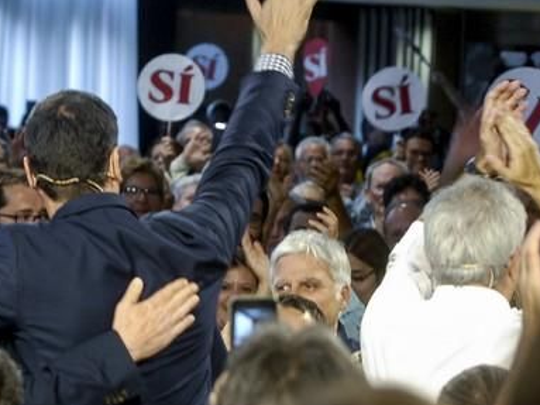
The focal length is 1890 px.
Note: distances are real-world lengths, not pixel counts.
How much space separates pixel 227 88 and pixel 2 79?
22.9ft

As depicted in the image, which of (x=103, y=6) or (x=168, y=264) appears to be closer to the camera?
(x=168, y=264)

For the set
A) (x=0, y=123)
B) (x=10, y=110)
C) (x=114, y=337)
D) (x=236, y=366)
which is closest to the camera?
(x=236, y=366)

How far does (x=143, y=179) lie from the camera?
796 centimetres

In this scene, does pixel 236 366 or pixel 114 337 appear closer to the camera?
pixel 236 366

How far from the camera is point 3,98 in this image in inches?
590

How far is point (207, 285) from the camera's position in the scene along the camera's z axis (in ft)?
11.8

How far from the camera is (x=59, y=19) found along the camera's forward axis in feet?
51.6

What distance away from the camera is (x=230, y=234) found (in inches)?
145

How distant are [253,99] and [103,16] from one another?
1251 centimetres

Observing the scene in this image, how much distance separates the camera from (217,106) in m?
13.5

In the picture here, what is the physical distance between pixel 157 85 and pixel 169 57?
0.20 m

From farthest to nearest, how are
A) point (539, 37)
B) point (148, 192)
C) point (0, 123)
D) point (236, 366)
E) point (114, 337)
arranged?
point (539, 37), point (0, 123), point (148, 192), point (114, 337), point (236, 366)

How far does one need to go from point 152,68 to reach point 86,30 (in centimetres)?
431

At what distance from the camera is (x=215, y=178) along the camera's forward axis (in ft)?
12.4

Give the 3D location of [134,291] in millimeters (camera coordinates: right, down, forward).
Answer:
(-242, 159, 3378)

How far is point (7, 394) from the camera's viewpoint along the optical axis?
288cm

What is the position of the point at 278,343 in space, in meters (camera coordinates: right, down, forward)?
(0.01, 0.16, 2.15)

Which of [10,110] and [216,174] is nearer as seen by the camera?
[216,174]

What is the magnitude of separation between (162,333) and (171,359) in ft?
0.59

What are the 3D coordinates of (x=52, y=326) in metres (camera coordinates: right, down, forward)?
(-0.39, 0.22, 3.37)

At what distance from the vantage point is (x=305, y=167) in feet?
34.1

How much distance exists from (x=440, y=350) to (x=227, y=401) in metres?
1.46
